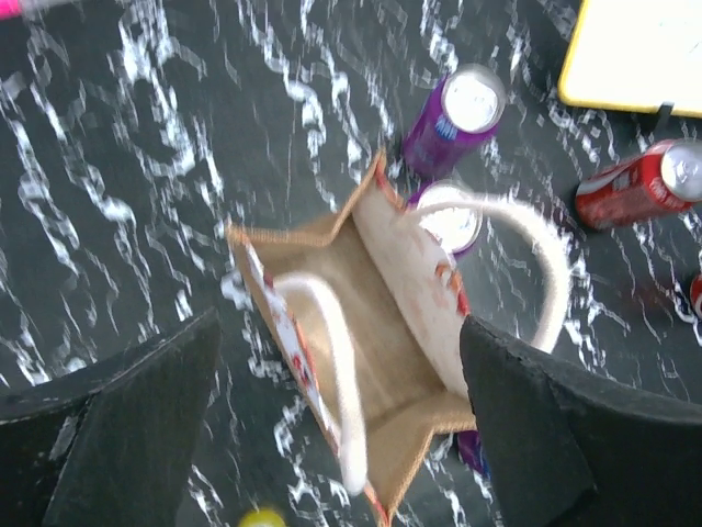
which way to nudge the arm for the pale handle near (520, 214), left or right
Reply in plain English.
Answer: Aligning the TCP with the pale handle near (520, 214) requires a shift to the right.
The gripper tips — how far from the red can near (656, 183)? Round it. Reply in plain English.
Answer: The red can near (656, 183) is located 37 centimetres from the end effector's fingertips.
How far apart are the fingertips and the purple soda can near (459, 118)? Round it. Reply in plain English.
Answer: Right now, the purple soda can near (459, 118) is 27 centimetres from the gripper tips.
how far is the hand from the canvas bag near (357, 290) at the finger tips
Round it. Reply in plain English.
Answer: Measured at the fingertips, my distance to the canvas bag is 29 centimetres.
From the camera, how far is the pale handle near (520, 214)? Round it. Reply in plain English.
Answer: Seen from the camera, the pale handle near (520, 214) lies at a depth of 21 centimetres.
